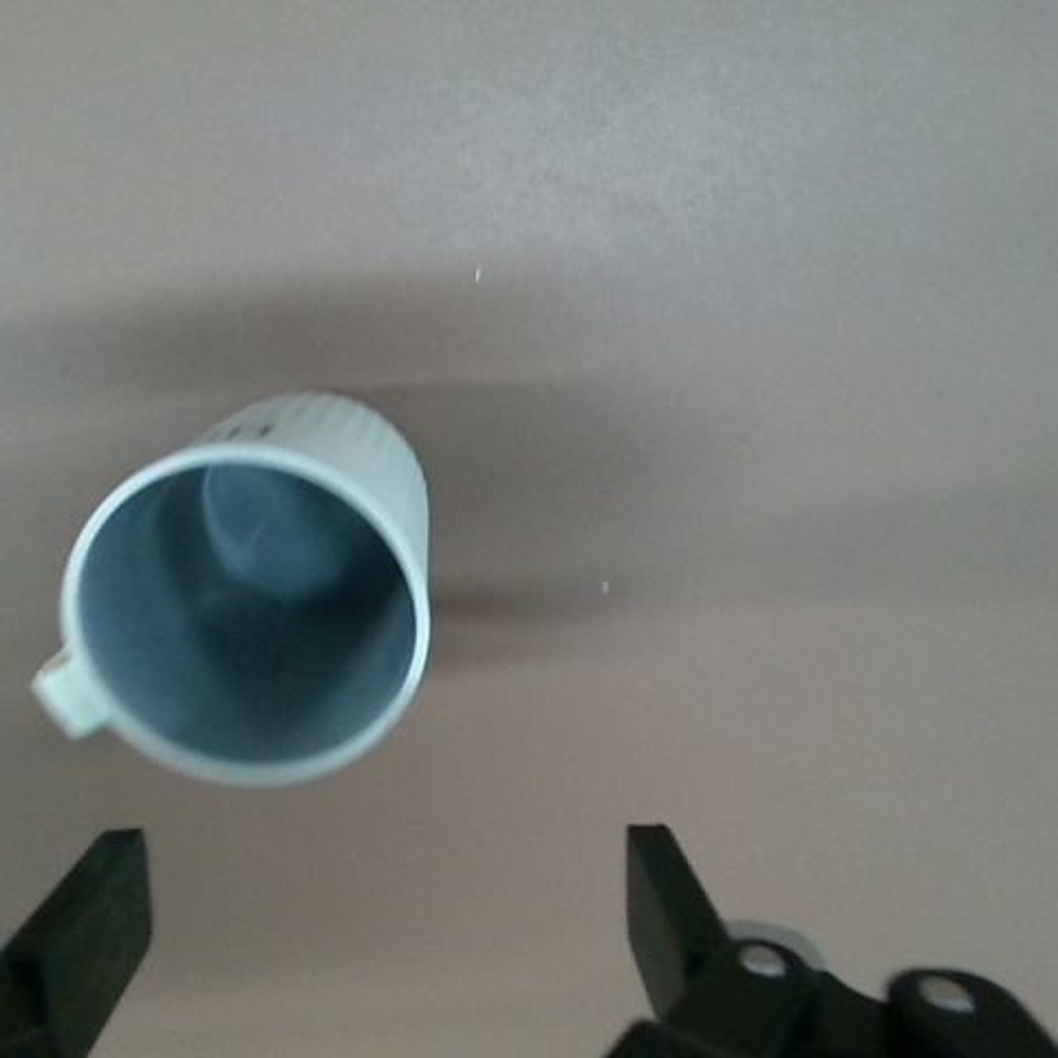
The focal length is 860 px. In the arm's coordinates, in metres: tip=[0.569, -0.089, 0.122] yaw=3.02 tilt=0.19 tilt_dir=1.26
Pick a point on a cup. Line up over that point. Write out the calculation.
Cup: pixel (247, 607)
Going straight down, the gripper lands at: (424, 590)
Error right in the image ~ -0.057 m
Error up in the image ~ 0.001 m
Image right, in the arm's axes = (cos(yaw), sin(yaw)) = (cos(3.02), sin(3.02)) = (-0.993, 0.121)
Image up, in the arm's axes = (-sin(yaw), cos(yaw)) = (-0.121, -0.993)
Move = error right * image right + error up * image up = -0.057 * (-0.993, 0.121) + 0.001 * (-0.121, -0.993) = (0.056, -0.008) m
New position = tip + move = (0.569, -0.089) + (0.056, -0.008) = (0.625, -0.097) m
Distance to move = sqrt(0.056**2 + (-0.008)**2) = 0.057 m
Lined up to begin with (within 0.02 m)? 0.057 >= 0.02, so no
